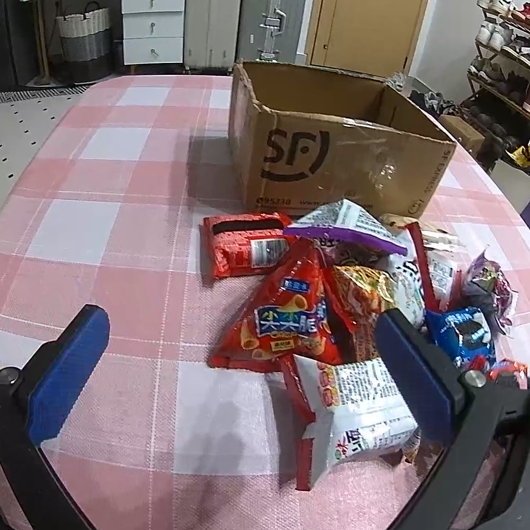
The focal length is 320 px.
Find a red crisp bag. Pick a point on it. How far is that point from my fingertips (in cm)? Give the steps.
Where the fingertips would meet: pixel (244, 308), depth: about 13.1 cm
Red crisp bag: pixel (243, 243), depth: about 27.3 cm
Forward = object depth - fingertip depth = 27.3 - 13.1 = 14.2 cm
Right of the fingertips: about -0.1 cm
Down from the fingertips: about -1.8 cm
Distance = sqrt(forward^2 + right^2 + down^2) = sqrt(14.2^2 + (-0.1)^2 + (-1.8)^2) = 14.3 cm
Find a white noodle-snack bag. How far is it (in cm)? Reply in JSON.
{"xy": [359, 417], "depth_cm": 15.5}
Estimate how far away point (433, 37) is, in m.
2.52
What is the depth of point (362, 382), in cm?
17.2
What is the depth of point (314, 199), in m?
0.32
